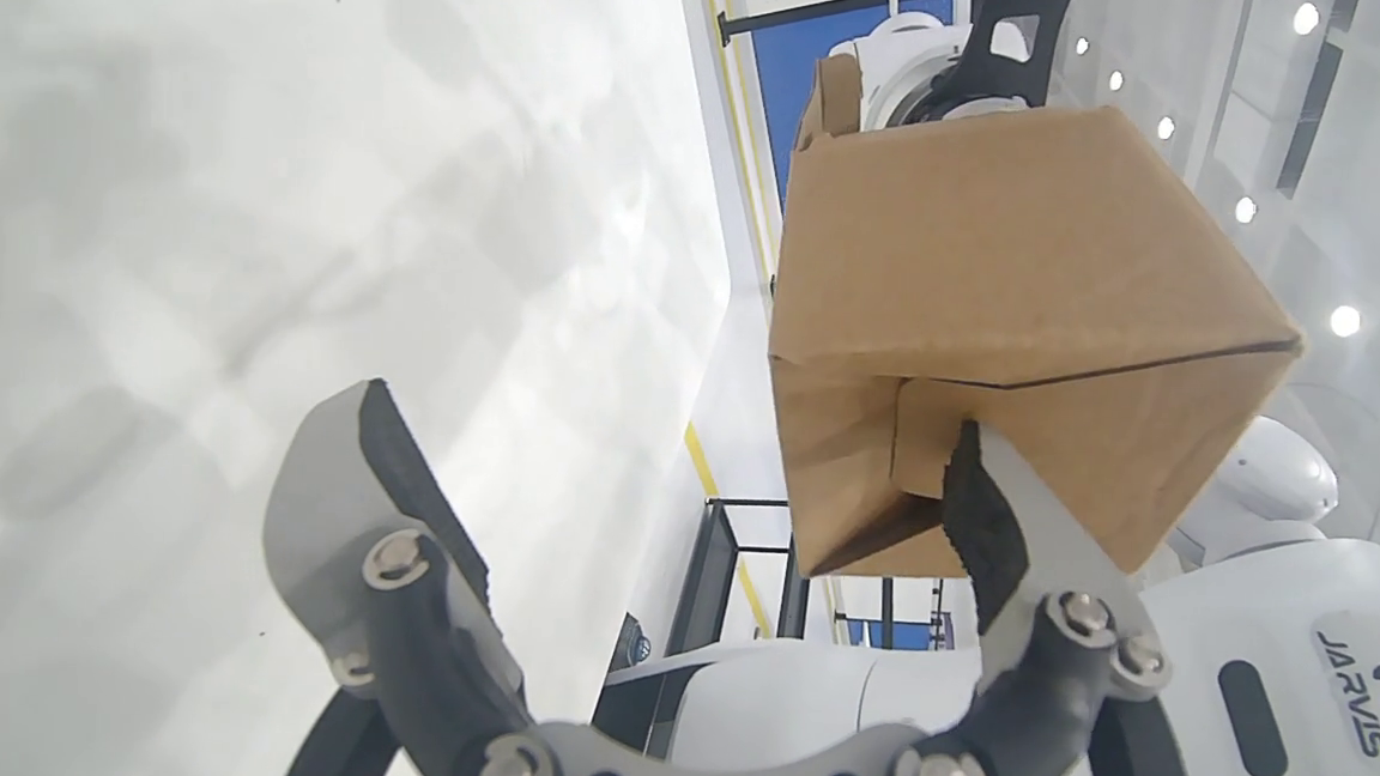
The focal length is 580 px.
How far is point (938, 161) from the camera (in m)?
0.126
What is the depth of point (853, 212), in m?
0.118
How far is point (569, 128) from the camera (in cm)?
34.5
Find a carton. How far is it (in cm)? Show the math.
Location: (1018, 295)
Endpoints: (773, 308), (1282, 378)
Size in the image = sqrt((1282 - 773)^2 + (378 - 308)^2) = 514 px
Actual size: about 8.2 cm
Distance from the camera = focal length * actual size / size in the image = 580 * 8.2 / 514 = 9.3 cm
